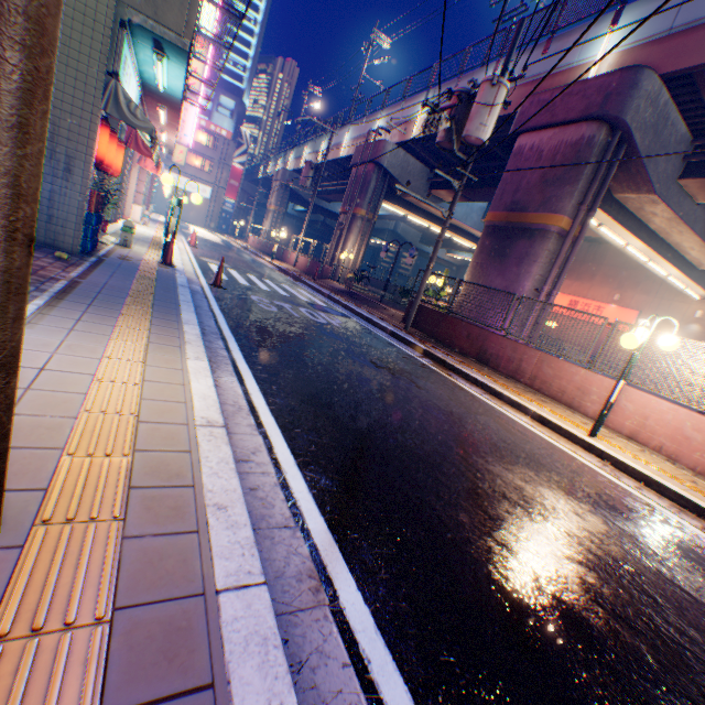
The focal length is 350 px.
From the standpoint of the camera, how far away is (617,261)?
82.6 feet

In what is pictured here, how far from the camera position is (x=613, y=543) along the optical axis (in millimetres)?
3482

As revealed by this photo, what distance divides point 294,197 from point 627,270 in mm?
34179

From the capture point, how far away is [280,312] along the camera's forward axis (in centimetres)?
922

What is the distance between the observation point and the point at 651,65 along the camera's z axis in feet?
33.7

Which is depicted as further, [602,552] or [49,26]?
[602,552]

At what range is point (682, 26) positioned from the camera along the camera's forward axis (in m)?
9.78

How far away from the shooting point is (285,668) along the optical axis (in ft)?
4.38

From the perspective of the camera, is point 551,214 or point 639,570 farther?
point 551,214

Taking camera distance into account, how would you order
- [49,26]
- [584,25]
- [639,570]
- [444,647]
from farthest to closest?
[584,25], [639,570], [444,647], [49,26]

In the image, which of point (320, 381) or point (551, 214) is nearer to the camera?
point (320, 381)

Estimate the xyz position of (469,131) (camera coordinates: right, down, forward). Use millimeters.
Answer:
(3445, -6486, 10352)

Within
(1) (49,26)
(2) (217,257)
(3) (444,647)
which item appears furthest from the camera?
(2) (217,257)

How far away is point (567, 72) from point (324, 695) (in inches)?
697

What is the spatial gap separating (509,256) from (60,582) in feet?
44.9

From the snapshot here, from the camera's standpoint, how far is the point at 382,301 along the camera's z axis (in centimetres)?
2117

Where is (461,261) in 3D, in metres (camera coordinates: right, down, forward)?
(16.97, -14.21, 55.12)

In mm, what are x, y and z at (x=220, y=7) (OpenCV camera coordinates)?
(-3854, -10111, 10320)

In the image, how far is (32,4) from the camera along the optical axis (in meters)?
0.94

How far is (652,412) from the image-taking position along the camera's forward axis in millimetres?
7043

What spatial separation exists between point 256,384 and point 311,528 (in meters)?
2.26

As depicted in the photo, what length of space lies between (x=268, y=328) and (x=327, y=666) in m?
6.07

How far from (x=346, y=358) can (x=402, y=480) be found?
151 inches
